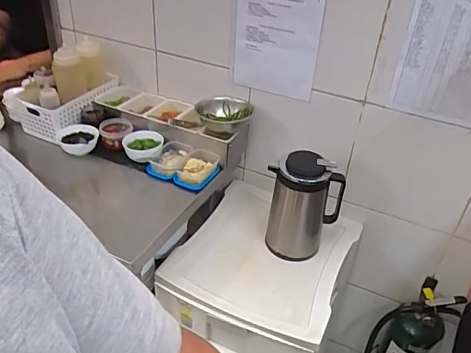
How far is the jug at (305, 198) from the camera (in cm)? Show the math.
Opposite edges: (302, 149), (302, 260)
True span ≈ 27.6 cm
Apparent span = 260 − 149 = 111 px
Focal length ≈ 430 px
Depth = focal length × true span ÷ apparent span = 430 × 27.6 ÷ 111 = 106.9 cm
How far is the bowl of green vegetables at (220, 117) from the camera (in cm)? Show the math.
Opposite edges: (194, 108), (251, 114)
True span ≈ 15.7 cm
Apparent span = √((251 − 194)² + (114 − 108)²) = 57 px
Depth = focal length × true span ÷ apparent span = 430 × 15.7 ÷ 57 = 118.4 cm
